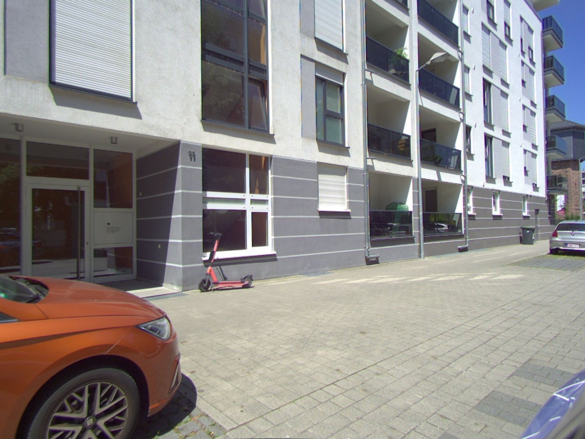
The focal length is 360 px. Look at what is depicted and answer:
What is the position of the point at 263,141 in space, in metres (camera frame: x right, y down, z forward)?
(-0.74, -1.87, 8.98)

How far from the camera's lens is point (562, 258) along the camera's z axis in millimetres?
13900

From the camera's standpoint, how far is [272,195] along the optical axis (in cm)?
922

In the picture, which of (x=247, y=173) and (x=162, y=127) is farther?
(x=247, y=173)

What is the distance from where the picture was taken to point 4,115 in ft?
18.1

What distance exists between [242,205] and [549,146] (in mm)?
28345

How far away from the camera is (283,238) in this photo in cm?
937

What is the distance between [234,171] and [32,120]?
215 inches

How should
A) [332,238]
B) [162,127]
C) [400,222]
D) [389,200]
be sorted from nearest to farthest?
[162,127], [332,238], [400,222], [389,200]

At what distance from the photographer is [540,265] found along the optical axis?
12.0 meters

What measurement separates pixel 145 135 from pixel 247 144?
243cm

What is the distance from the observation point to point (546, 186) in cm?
2706

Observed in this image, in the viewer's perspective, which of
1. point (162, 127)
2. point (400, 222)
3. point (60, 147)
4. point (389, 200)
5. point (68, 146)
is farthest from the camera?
point (389, 200)

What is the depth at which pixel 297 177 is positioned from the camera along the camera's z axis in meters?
9.79

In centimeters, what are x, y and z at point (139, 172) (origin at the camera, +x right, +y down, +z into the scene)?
(-392, -117, 909)

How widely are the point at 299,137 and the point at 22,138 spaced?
6486 mm

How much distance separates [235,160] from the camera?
1061 cm

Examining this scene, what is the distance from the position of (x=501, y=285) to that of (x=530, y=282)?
0.95 metres

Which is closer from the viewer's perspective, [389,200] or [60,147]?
[60,147]

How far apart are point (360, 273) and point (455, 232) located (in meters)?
8.81

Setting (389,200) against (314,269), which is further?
(389,200)

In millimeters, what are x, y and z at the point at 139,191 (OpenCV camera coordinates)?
(-3935, -692, 9111)

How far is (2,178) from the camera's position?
32.6 feet
